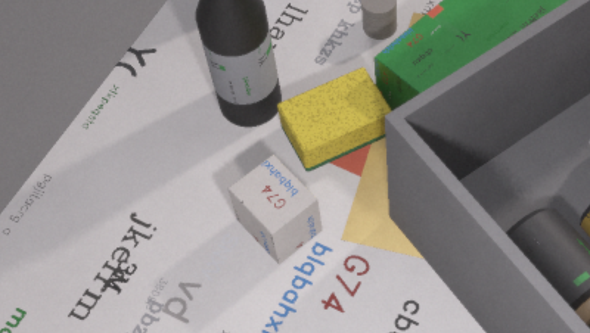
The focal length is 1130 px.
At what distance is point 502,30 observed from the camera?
1.025m

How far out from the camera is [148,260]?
102.1 cm

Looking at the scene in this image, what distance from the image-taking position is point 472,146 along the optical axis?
3.243 ft

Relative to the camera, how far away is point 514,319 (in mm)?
869

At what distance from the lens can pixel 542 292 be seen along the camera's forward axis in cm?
78.8
